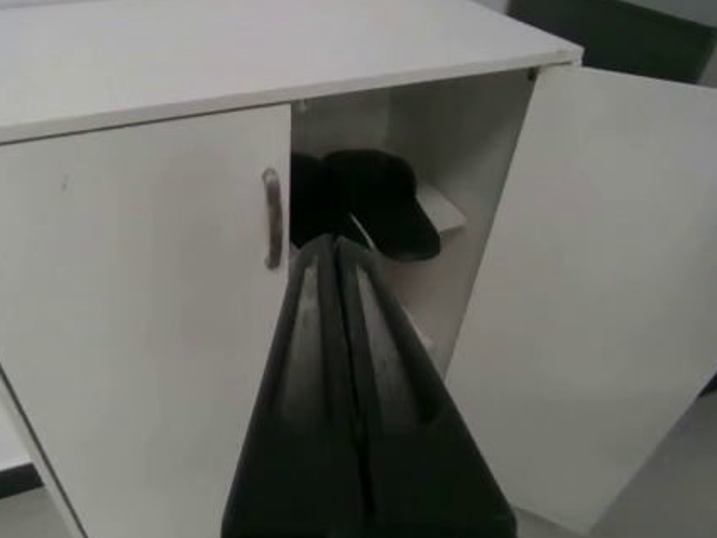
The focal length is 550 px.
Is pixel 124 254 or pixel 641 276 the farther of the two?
pixel 641 276

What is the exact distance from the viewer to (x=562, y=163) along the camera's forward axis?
0.561 metres

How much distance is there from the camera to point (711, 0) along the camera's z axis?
2.296 feet

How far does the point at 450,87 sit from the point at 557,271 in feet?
0.786

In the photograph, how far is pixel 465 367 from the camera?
0.752 metres

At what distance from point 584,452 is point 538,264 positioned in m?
0.310

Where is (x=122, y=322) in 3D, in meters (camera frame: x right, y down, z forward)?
(-0.200, 0.045, 0.450)

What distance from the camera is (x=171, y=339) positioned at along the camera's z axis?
19.15 inches

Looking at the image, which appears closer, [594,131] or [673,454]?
[594,131]

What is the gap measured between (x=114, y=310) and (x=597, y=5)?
63.6 centimetres

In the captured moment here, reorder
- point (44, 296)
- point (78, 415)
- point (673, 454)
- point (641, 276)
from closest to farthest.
1. point (44, 296)
2. point (78, 415)
3. point (641, 276)
4. point (673, 454)

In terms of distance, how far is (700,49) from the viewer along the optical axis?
1.976 ft

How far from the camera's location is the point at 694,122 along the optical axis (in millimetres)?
505

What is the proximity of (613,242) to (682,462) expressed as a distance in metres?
0.841

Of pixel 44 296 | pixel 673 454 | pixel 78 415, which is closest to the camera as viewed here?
pixel 44 296

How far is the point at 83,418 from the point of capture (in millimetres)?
492

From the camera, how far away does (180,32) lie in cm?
48.1

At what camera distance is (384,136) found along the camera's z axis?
0.827 meters

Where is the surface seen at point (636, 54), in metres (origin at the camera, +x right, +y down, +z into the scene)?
(0.303, -0.236, 0.659)

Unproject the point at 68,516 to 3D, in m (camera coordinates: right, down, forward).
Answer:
(-0.314, 0.269, 0.562)

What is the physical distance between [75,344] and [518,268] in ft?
1.520

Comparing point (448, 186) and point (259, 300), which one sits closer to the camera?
point (259, 300)

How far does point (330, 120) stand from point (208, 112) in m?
0.407
